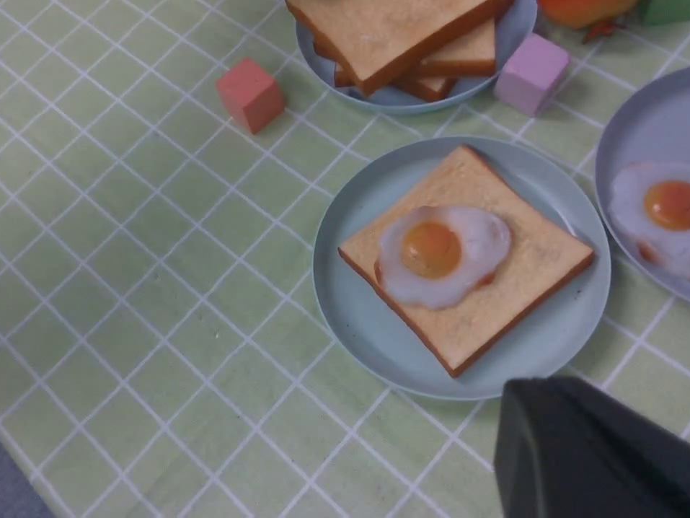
the toast near (459, 331) depth (from camera)	16.1 inches.
the toast near (459, 331) est. width	4.4 inches.
